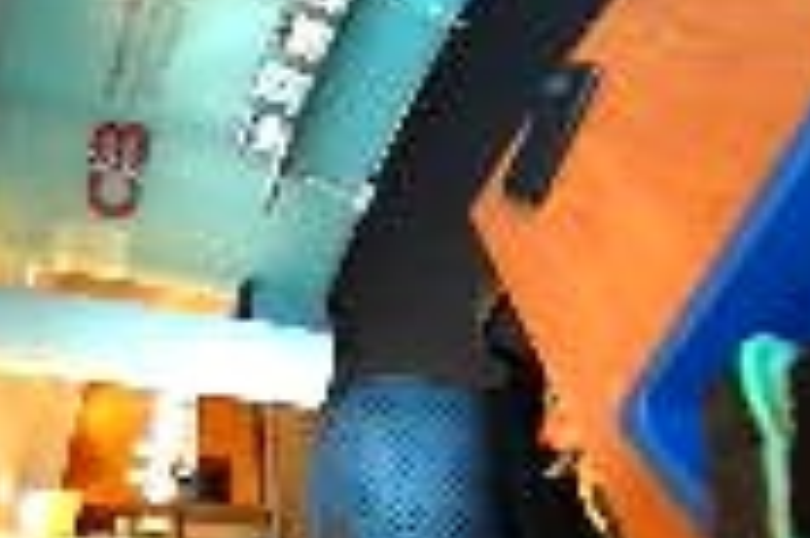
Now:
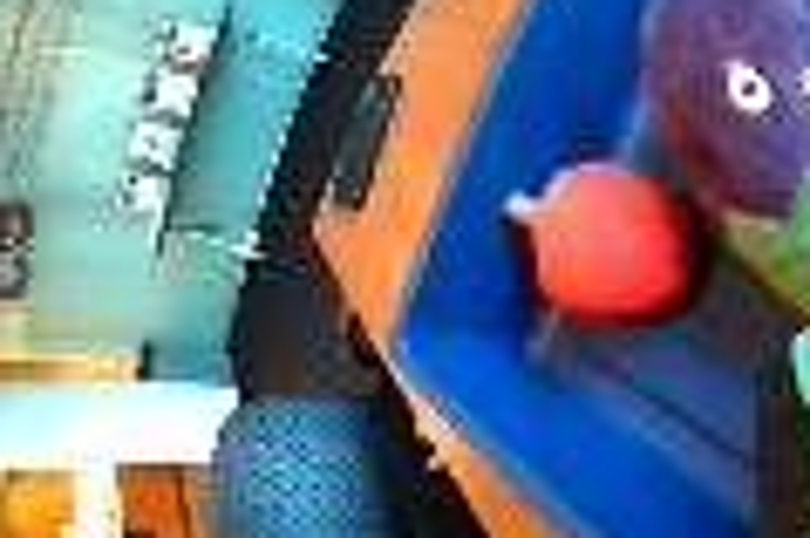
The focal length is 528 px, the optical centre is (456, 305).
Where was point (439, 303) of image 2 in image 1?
[678, 364]
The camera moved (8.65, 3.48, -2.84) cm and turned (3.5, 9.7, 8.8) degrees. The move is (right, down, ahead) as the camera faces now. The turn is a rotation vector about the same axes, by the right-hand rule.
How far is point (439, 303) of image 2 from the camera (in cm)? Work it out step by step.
In image 1: (678, 364)
Lens distortion: too large to triangulate
Depth by eye ≈ 31.1 cm
